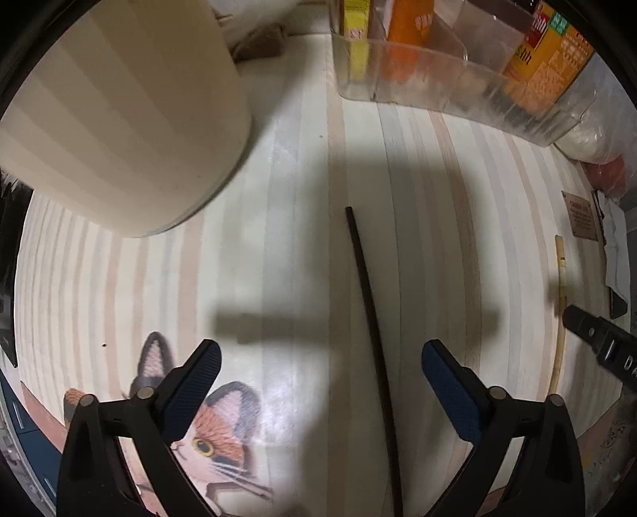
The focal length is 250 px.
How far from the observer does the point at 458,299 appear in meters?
0.149

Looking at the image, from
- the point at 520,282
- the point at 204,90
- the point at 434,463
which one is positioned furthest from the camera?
the point at 520,282

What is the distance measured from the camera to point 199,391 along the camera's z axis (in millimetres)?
80

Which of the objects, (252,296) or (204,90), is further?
(252,296)

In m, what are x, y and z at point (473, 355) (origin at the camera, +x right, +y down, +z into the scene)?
(0.109, 0.061, 0.142)

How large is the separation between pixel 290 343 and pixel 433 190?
14.8 centimetres

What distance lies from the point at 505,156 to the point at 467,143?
1.95 inches

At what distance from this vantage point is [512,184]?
0.546 feet

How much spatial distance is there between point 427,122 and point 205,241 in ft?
0.685

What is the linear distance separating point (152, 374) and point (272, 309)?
0.111 m

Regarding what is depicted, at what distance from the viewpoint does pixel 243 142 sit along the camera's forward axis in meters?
0.156

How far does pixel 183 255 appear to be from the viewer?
6.05 inches

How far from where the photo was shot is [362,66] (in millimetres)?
125

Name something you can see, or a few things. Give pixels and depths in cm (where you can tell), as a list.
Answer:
- utensil holder (119, 115)
- clear plastic organizer (457, 80)
- tabletop (302, 167): 16.5 cm

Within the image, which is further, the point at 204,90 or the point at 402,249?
the point at 402,249

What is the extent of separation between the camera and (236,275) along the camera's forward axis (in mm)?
152

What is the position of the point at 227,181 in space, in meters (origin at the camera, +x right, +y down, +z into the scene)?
(-0.069, -0.066, 0.163)

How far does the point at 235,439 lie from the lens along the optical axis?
0.432 ft
